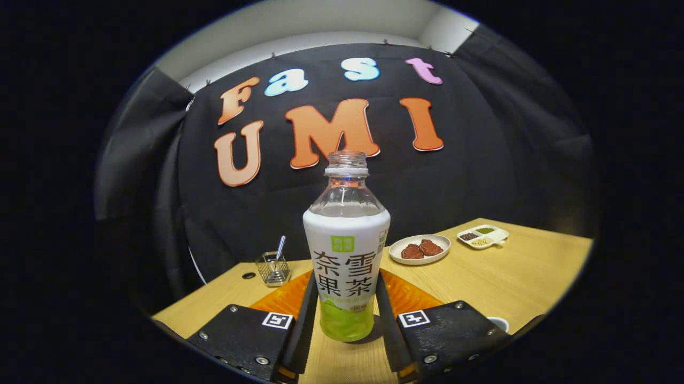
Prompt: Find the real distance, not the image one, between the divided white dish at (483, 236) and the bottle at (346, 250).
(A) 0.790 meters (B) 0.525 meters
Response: B

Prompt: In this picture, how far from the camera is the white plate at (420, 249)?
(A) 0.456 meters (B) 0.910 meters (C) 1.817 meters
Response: A

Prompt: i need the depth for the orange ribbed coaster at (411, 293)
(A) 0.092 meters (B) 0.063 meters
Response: A

